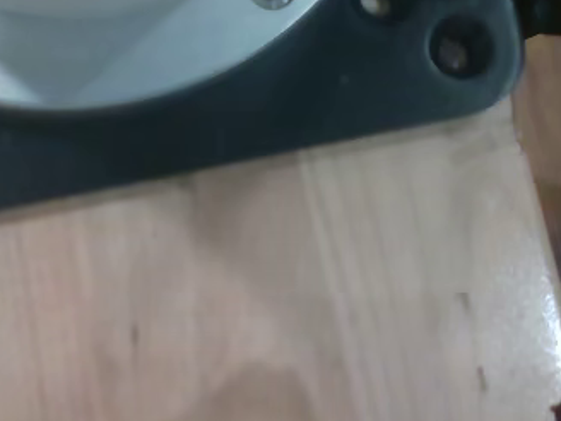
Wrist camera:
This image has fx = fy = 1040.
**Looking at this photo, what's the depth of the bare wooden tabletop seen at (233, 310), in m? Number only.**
0.184

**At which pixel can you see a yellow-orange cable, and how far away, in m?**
can't see any yellow-orange cable

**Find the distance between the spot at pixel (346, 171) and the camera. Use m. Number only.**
0.189

